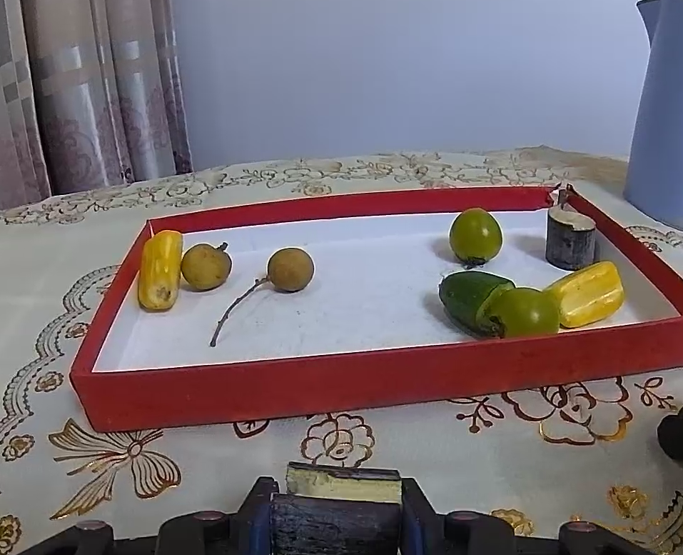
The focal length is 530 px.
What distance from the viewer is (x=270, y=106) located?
1.22 m

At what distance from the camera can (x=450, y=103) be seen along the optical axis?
1.12 m

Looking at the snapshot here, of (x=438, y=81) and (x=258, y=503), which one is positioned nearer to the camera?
(x=258, y=503)

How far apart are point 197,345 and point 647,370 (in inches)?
9.41

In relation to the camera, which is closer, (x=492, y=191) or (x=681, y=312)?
(x=681, y=312)

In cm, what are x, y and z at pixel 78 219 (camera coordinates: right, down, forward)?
(-25.3, -6.3, 47.4)

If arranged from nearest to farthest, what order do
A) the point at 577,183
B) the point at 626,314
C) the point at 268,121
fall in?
the point at 626,314
the point at 577,183
the point at 268,121

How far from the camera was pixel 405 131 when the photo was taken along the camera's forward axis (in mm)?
1170

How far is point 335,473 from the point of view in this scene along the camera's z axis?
0.441ft

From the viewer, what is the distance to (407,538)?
0.11 m

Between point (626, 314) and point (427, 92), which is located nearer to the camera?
point (626, 314)

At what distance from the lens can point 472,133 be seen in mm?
1132

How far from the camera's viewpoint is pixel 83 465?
0.20 m

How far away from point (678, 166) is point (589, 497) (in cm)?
37.4

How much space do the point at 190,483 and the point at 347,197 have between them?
24.1 centimetres

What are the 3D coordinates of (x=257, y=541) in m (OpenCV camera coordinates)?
(-0.017, 0.052, 0.097)

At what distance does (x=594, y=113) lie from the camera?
40.52 inches

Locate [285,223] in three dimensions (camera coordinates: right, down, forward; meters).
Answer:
(-0.040, -0.039, 0.379)

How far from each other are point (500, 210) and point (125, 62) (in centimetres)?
87.9

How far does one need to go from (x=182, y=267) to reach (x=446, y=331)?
0.16 m

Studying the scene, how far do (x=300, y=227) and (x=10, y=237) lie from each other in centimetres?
30.7

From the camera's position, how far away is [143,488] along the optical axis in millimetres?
192

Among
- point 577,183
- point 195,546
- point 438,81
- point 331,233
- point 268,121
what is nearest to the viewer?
point 195,546
